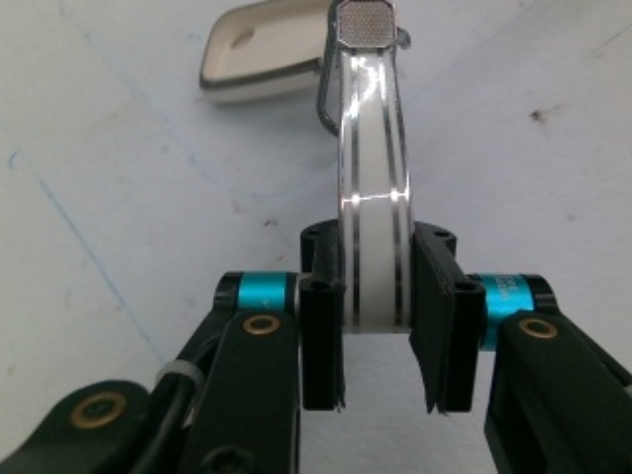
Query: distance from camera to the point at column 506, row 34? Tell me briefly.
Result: 0.182 m, roughly.
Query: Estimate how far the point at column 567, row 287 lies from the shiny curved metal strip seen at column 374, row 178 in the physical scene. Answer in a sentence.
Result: I get 0.100 m.
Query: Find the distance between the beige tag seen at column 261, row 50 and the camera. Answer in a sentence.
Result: I'd estimate 0.178 m.
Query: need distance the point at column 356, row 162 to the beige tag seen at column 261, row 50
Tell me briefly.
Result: ~0.111 m
